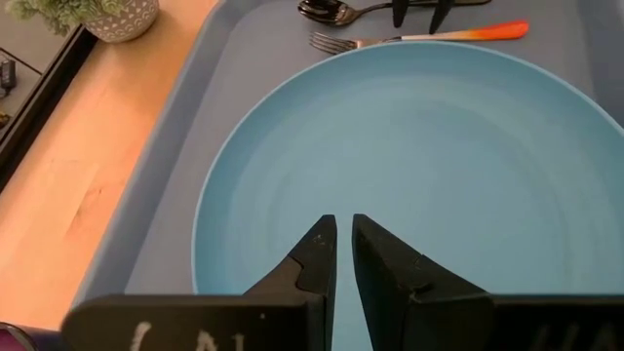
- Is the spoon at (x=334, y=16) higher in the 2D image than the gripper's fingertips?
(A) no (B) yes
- (B)
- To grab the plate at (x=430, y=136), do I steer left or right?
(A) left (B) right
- (B)
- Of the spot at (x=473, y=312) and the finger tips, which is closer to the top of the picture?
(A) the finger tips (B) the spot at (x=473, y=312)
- (A)
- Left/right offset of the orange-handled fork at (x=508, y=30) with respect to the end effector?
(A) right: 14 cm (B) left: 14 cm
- (A)
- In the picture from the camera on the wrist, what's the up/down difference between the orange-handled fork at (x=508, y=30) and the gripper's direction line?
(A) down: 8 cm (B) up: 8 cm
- (B)
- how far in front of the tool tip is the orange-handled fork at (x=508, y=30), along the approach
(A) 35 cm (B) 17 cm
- (B)
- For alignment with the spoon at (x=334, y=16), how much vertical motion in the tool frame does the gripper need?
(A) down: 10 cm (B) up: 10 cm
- (B)
